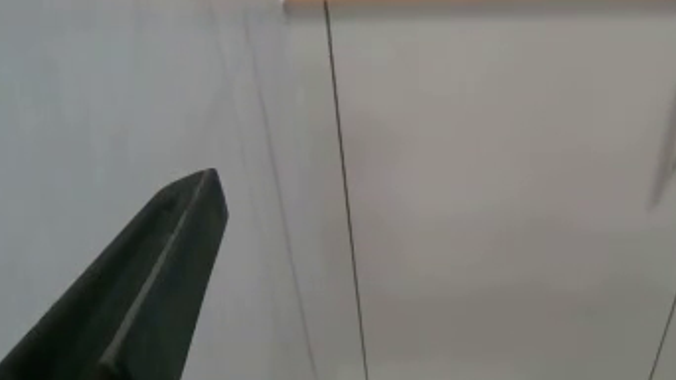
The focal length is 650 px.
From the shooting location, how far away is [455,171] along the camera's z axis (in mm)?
613

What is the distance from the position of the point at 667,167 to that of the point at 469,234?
207 millimetres

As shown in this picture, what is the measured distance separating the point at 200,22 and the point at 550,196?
1.412 ft

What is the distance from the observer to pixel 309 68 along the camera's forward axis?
55.8 centimetres

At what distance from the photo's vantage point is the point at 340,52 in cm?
54.4

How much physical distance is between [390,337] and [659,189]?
0.347 meters

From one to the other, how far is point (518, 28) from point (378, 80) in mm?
125

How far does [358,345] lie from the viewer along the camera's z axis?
792 millimetres

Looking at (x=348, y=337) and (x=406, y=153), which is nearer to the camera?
(x=406, y=153)

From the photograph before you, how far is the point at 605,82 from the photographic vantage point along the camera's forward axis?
54.9 cm

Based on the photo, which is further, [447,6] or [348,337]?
[348,337]

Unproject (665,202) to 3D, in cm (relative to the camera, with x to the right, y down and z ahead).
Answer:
(33.6, 1.2, 62.5)

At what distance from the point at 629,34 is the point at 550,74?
7.2 centimetres

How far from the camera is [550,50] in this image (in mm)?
533

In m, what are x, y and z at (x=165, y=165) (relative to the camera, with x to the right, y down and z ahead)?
(-0.070, -0.010, 0.279)

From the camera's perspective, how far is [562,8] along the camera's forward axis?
509 mm

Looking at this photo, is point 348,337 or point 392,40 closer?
point 392,40

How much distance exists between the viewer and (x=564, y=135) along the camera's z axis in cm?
58.4

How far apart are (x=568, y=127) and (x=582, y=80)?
0.049 m

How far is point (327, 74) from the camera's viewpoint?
1.830ft

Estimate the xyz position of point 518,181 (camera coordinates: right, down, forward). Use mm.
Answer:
(178, -9, 617)
